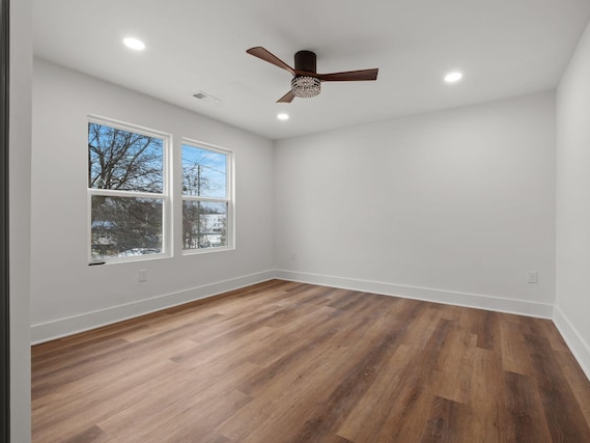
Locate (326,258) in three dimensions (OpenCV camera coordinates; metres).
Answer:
(0.54, 0.63, 4.94)

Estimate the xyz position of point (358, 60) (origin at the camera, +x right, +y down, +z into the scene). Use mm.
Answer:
(594, -1494, 2706)

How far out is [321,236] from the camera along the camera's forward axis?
16.3ft

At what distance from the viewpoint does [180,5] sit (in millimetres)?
2073

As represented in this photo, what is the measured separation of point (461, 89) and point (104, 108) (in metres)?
3.92

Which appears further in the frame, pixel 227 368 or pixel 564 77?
pixel 564 77

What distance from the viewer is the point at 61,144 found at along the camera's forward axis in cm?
292

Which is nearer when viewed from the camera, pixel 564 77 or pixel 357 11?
pixel 357 11

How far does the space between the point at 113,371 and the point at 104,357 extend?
0.32 m

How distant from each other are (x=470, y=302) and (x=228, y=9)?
13.2 feet

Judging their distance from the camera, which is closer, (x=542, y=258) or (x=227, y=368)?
(x=227, y=368)

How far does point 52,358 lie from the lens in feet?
8.06

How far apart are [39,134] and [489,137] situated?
4.82m

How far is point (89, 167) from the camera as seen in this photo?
125 inches

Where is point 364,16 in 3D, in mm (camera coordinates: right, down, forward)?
(510, -1491, 2112)

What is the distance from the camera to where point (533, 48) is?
2405 millimetres

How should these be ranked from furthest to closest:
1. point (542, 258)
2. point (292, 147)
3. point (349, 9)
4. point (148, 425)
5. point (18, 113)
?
point (292, 147) → point (542, 258) → point (349, 9) → point (148, 425) → point (18, 113)

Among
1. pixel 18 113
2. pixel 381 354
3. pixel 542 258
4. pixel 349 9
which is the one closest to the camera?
pixel 18 113

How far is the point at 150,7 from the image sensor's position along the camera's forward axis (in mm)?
2098

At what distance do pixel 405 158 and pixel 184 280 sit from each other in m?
3.51

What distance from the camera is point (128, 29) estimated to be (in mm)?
2337

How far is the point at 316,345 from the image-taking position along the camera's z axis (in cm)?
261

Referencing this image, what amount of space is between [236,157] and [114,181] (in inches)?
72.9
